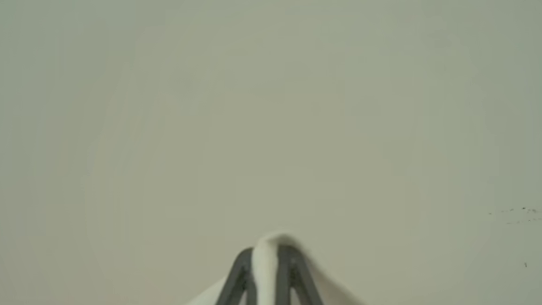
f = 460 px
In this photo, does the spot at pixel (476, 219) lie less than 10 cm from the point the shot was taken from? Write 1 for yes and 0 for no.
0
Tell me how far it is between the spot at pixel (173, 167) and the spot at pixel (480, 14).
24.7 cm
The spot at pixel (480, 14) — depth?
33.5 cm
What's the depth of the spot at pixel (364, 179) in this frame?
34.0 cm
